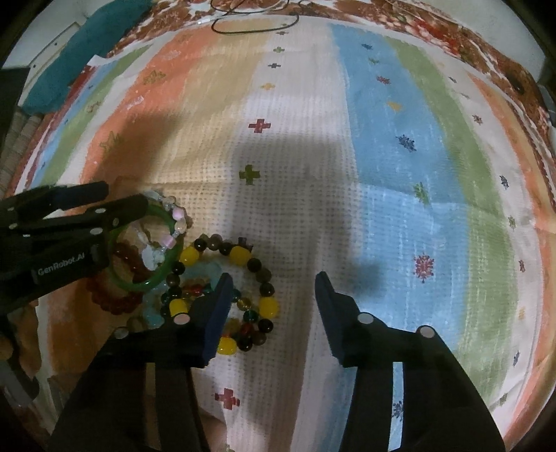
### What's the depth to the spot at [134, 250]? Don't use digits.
fifteen centimetres

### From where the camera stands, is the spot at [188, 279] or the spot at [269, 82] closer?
the spot at [188, 279]

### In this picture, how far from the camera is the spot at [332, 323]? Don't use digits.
eight centimetres

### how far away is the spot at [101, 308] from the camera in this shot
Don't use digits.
thirteen centimetres

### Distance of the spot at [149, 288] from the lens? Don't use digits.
fourteen centimetres

